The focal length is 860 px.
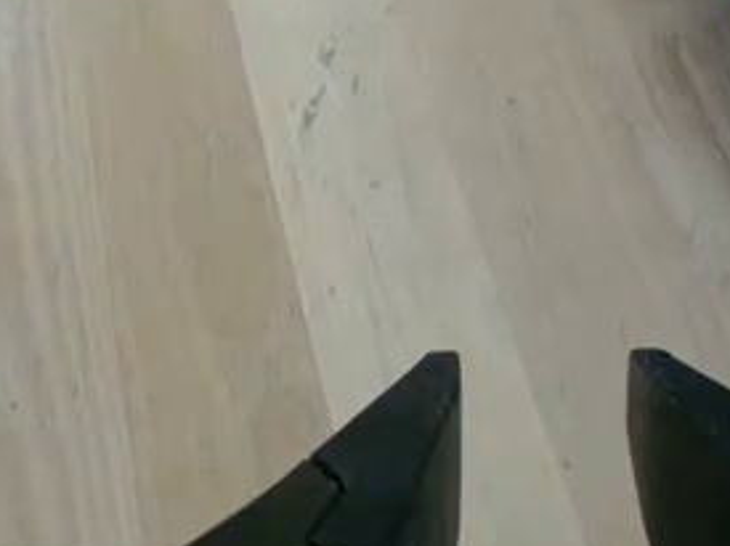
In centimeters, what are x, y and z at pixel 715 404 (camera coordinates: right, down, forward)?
(3.5, 1.3, 8.4)

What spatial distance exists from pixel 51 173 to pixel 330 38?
87 mm

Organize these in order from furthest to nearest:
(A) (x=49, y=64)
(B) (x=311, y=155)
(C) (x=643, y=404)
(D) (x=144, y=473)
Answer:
(A) (x=49, y=64), (B) (x=311, y=155), (D) (x=144, y=473), (C) (x=643, y=404)

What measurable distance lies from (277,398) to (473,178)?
7.4cm

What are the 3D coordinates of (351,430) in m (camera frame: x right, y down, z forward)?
(-0.001, 0.015, 0.082)

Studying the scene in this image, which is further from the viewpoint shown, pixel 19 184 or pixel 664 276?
pixel 19 184

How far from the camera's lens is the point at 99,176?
245mm

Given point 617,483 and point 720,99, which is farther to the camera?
point 720,99

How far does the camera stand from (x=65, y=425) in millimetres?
219

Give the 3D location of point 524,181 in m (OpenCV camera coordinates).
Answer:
(0.042, -0.024, 0.218)

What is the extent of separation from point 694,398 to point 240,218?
16.2 centimetres

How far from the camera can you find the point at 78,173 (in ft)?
0.811

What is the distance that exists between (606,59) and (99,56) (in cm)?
14.9

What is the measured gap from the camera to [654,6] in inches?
9.10

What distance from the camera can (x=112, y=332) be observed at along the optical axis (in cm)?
22.6

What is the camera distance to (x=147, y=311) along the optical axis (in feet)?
0.742

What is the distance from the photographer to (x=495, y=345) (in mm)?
203

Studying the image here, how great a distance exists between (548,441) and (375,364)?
0.147 ft

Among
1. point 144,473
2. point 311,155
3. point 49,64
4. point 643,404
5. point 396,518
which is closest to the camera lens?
point 396,518

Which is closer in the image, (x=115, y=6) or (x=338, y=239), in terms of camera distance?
(x=338, y=239)

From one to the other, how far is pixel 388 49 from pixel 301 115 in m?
0.032

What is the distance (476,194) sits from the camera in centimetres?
22.0

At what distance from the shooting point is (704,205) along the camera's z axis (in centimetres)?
20.6
